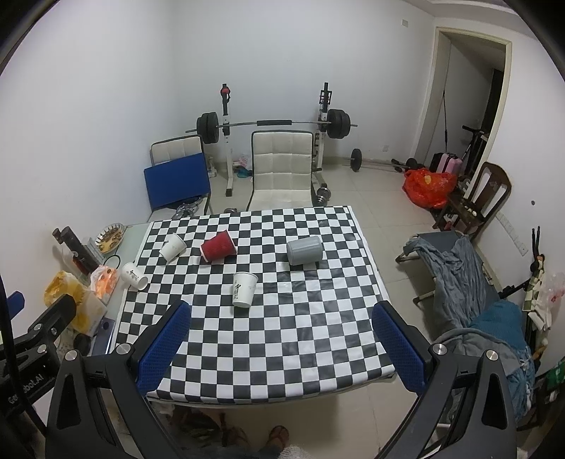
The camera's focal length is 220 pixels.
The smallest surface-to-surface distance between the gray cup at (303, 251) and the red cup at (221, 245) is 6.7 inches.
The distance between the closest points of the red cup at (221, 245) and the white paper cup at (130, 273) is 8.6 inches.
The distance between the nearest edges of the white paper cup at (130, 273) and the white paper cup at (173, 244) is 3.8 inches.
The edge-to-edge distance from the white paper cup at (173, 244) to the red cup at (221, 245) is 3.2 inches.
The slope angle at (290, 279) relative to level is 0°.
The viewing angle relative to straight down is 45°.
